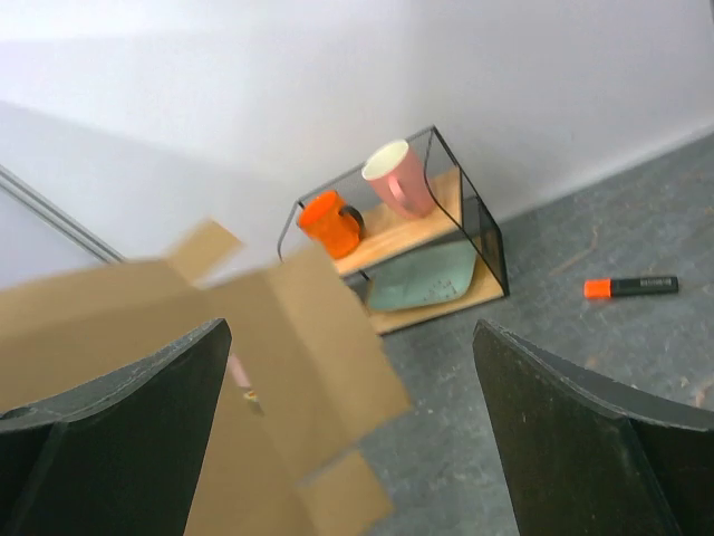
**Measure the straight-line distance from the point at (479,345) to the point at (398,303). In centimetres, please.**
My estimate is 66.0 centimetres.

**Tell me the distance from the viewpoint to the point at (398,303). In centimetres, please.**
It's 79.9 centimetres away.

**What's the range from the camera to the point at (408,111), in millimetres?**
Around 723 millimetres.

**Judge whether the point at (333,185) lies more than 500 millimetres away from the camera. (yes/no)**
yes

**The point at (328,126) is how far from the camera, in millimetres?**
Roughly 759 millimetres from the viewpoint.

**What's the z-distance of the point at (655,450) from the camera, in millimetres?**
I'd say 60 millimetres.

